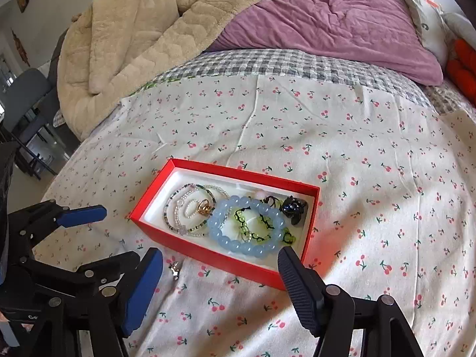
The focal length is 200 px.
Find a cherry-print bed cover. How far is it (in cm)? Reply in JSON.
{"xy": [325, 144], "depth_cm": 25.6}
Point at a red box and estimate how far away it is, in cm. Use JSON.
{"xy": [235, 264], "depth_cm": 16.6}
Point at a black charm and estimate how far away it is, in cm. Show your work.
Position in the image: (292, 207)
Edges: (281, 204), (302, 214)
Size in the image = √((302 − 281)² + (214 − 204)²) = 23 px
True size ≈ 2.2 cm
Depth = focal length × true size ÷ size in the image = 200 × 2.2 ÷ 23 = 19.1 cm
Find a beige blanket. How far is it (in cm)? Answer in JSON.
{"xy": [130, 35], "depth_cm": 54.0}
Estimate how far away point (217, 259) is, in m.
0.180
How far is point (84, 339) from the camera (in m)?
0.179
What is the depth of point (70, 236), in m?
0.285
